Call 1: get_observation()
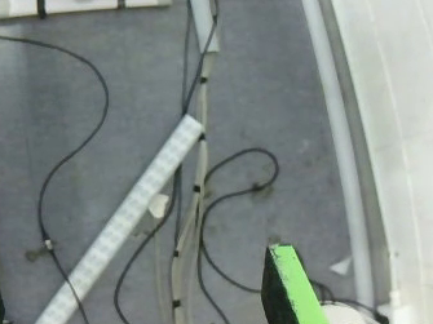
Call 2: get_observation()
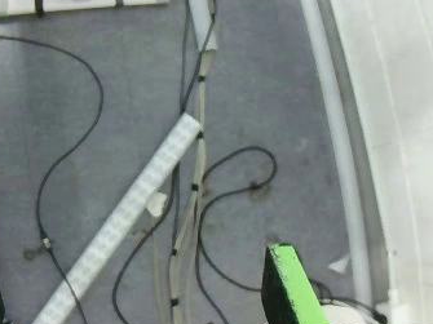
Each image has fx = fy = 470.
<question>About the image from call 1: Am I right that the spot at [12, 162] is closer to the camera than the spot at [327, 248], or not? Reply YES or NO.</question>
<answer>YES</answer>
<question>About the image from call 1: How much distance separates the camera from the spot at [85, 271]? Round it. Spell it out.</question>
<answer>One hundred fourteen centimetres</answer>
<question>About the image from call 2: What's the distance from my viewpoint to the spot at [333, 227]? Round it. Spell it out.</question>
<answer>One hundred thirty-eight centimetres</answer>
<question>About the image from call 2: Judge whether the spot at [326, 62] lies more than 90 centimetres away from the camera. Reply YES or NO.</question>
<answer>YES</answer>
